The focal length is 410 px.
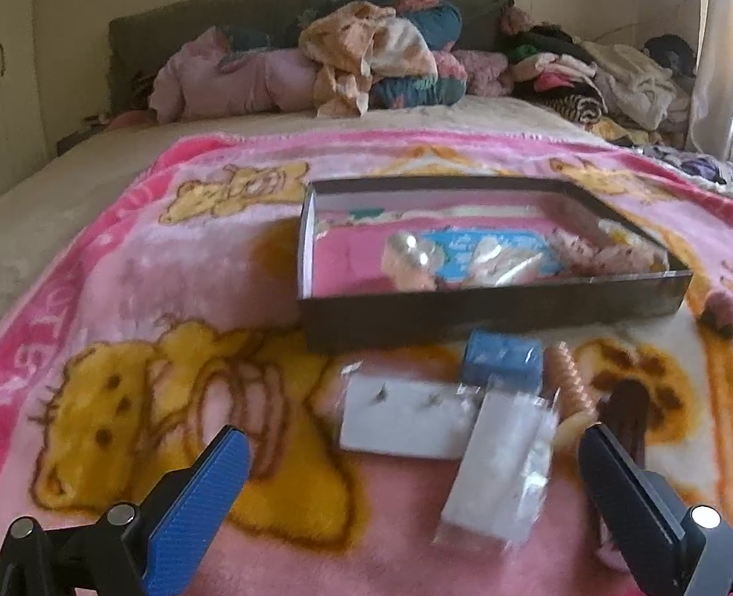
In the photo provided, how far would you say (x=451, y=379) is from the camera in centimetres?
22.3

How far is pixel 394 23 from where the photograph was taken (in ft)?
3.502

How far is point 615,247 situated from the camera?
0.865ft

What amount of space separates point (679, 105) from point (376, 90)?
1.403 meters

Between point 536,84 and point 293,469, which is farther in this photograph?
point 536,84

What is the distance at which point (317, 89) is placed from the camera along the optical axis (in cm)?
110.6

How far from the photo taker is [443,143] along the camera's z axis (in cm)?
66.3

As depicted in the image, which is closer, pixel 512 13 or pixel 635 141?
pixel 635 141

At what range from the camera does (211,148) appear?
0.696m

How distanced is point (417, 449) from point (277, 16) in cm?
211.8

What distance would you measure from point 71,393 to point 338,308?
194 mm

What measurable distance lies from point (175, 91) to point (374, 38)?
0.803m

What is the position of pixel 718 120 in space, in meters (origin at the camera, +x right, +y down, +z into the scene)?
(1.550, -0.848, 1.182)

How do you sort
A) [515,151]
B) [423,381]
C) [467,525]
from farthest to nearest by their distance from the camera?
[515,151]
[423,381]
[467,525]

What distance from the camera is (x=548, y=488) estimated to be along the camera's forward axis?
16.2 centimetres

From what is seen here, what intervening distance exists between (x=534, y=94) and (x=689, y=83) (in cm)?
86.1

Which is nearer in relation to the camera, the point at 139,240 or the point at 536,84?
the point at 139,240

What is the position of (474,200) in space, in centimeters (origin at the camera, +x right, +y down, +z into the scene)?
(11.8, -10.9, 43.2)

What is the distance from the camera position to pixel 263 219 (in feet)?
1.365

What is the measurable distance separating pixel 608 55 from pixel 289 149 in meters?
1.779

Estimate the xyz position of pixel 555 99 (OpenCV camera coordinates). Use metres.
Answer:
(0.769, -0.856, 1.432)

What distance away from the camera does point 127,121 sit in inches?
57.62

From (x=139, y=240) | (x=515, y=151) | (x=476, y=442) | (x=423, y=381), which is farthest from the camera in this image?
(x=515, y=151)
